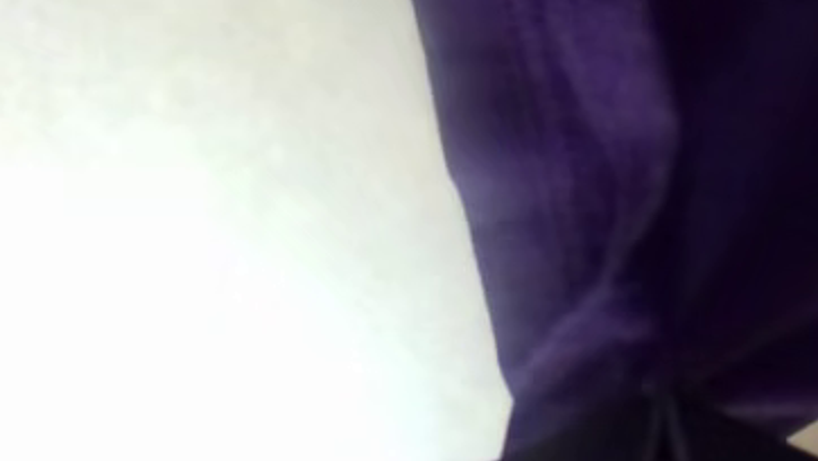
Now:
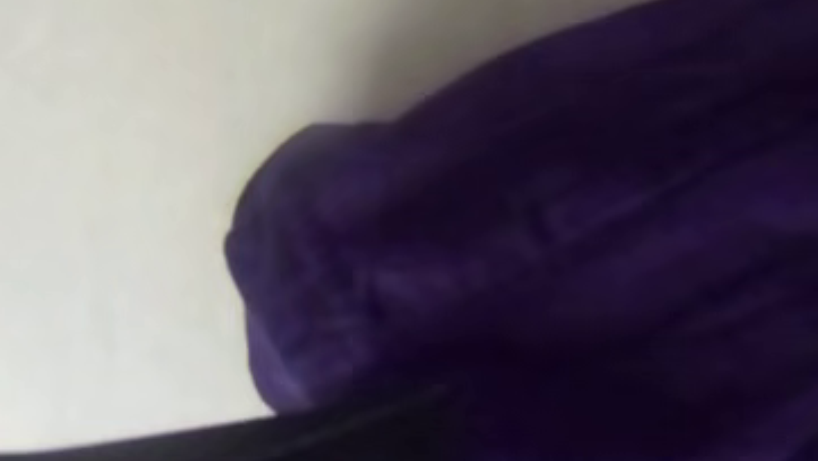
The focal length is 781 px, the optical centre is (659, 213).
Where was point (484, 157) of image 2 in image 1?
moved
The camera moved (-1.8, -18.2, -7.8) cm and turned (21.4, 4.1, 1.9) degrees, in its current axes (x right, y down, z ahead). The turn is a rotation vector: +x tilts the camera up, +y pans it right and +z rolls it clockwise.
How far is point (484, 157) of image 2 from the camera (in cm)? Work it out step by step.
In image 1: it moved, so can't triangulate
Depth by eye ≈ 13.5 cm
